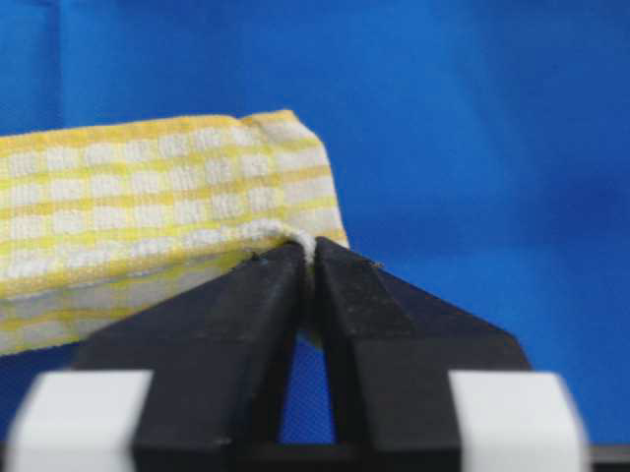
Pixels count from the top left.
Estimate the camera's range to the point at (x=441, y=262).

Around 22.6 cm.

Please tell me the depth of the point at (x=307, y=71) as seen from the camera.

Around 25.9 cm.

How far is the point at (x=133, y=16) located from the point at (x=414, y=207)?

Around 14.4 cm.

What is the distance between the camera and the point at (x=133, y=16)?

Around 26.5 cm.

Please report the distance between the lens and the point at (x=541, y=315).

Around 22.0 cm.

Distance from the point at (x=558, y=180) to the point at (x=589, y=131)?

Around 3.0 cm.

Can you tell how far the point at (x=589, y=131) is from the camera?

Around 25.7 cm.

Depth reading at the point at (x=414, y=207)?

Around 23.5 cm.

